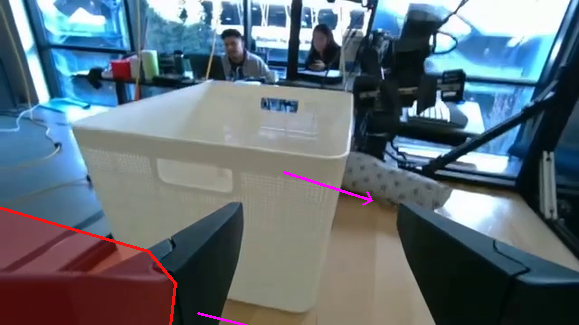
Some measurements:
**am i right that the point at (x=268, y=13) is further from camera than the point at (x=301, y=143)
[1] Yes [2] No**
[1]

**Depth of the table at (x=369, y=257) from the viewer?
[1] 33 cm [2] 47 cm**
[2]

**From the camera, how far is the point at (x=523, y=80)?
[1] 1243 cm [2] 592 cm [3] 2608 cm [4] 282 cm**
[4]

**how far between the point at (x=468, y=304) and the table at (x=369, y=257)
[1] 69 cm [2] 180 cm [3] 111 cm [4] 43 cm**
[4]

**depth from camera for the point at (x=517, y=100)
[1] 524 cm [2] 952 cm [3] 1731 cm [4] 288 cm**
[4]

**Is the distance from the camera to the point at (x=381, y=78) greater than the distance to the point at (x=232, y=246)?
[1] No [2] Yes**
[2]

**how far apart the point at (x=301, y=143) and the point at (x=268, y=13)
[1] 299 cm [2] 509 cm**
[1]

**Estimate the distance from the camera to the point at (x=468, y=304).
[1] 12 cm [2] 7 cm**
[2]

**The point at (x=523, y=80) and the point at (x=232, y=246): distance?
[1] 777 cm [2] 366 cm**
[2]

